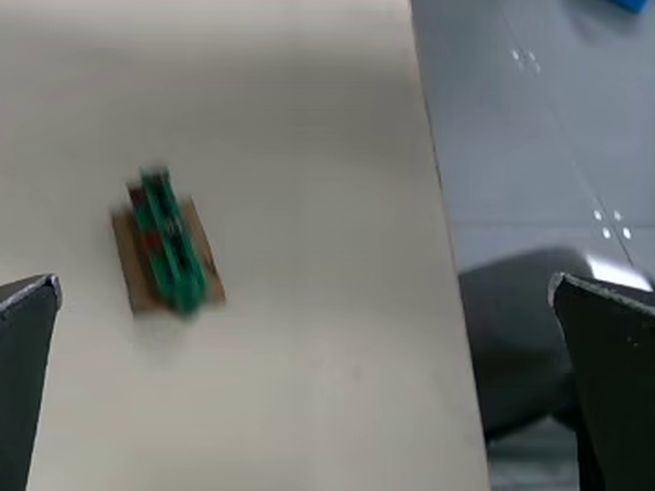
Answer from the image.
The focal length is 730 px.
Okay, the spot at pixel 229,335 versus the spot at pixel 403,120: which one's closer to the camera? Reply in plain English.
I'd say the spot at pixel 229,335.
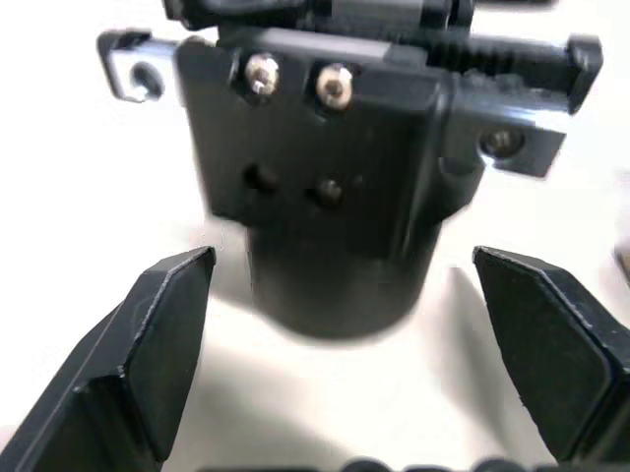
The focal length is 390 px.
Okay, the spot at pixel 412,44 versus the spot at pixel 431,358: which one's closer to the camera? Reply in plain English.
I'd say the spot at pixel 412,44.
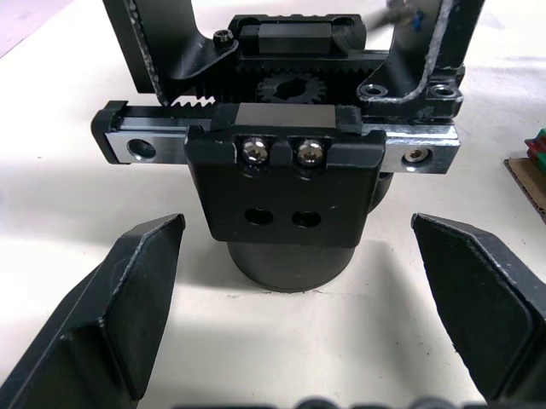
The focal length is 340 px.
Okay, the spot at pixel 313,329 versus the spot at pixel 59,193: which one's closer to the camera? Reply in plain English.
I'd say the spot at pixel 313,329.
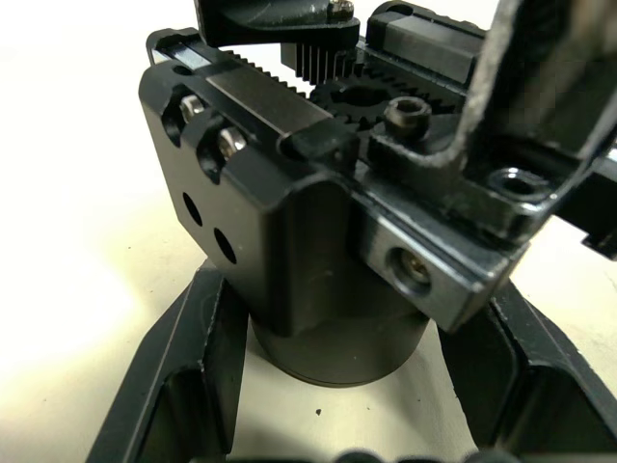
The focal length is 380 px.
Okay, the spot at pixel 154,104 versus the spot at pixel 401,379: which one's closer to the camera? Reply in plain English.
I'd say the spot at pixel 154,104.
